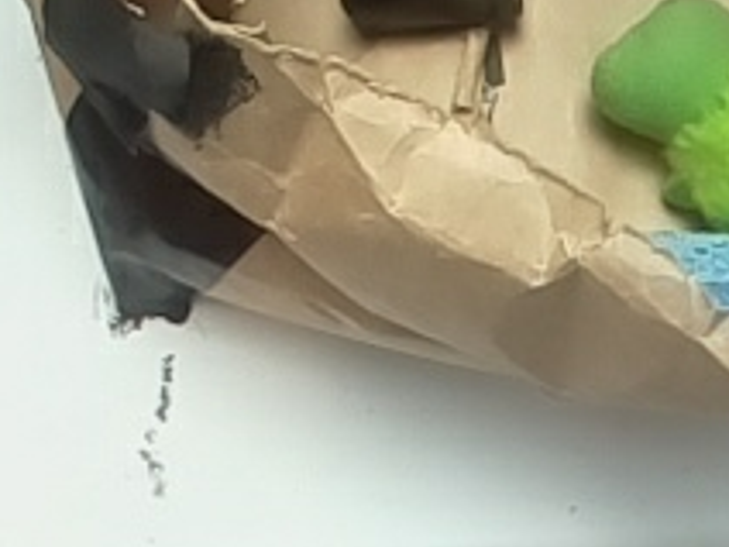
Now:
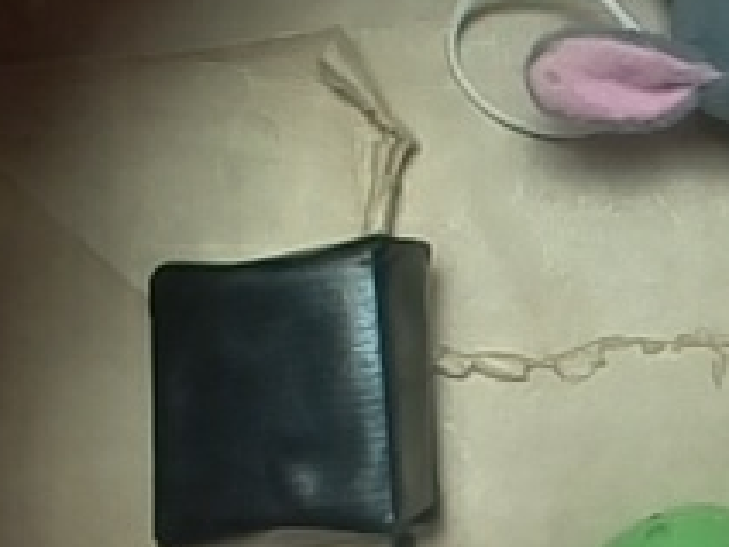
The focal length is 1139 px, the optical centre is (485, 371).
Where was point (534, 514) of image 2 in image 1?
[580, 32]
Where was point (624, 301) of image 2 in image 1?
out of view
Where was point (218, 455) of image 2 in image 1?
out of view
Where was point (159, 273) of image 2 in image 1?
out of view
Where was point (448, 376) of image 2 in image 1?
out of view
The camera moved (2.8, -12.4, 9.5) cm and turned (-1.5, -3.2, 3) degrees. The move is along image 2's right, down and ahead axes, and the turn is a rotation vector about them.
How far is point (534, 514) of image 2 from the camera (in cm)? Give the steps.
Same point in image 1: (580, 32)
Lens distortion: small
Corrected for the turn = (580, 32) rotated by (1.5, 3.2, -3) degrees = (626, -9)
Disparity in y = -9 − 514 = -523 px
Pixels from centre = -9 − 371 = -380 px
Depth = (focal length × move down − pixels from centre × move ahead) ÷ disparity = (1139 × (-12.4) − (-380) × 9.5) ÷ (-523) = (-14123.6 − (-3610)) ÷ (-523) = -10513.6 ÷ (-523) = 20.1 cm
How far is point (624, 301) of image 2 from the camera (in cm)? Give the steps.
Same point in image 1: out of view, so can't triangulate
Depth by eye ≈ 20.1 cm
